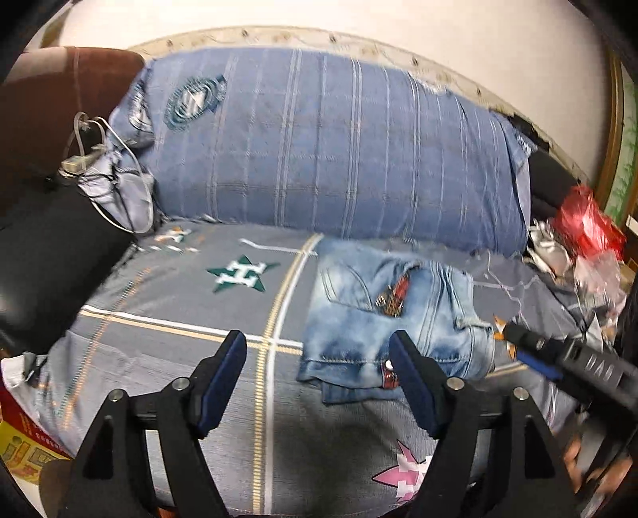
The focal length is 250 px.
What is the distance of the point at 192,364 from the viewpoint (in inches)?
8.82

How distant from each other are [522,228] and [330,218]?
2.087 feet

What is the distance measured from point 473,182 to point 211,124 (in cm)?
66.5

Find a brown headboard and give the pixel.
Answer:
(48, 104)

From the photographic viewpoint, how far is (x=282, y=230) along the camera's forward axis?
0.511 meters

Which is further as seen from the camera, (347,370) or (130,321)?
(130,321)

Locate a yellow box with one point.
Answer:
(24, 450)

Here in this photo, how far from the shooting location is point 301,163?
491 mm

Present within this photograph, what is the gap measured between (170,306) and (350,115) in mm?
511

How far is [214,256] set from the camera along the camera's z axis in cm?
38.9

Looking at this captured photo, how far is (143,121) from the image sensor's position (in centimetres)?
38.0

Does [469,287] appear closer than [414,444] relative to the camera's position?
No

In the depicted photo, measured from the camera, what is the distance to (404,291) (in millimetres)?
273

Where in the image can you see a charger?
(92, 155)

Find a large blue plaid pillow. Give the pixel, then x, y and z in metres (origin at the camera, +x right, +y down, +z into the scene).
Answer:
(330, 144), at (0.027, -0.267, 0.485)

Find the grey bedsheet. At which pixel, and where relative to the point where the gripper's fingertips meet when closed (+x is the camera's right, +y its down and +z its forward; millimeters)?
(179, 302), offset (-187, 13, 162)

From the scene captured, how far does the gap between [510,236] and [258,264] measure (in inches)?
28.67

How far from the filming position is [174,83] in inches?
15.38

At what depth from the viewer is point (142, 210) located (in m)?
0.409

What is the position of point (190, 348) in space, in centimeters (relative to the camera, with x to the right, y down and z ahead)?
(-14.4, 9.2, 24.0)

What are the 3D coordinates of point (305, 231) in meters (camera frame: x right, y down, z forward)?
(-0.028, -0.079, 0.546)

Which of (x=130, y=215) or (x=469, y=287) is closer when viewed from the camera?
(x=469, y=287)
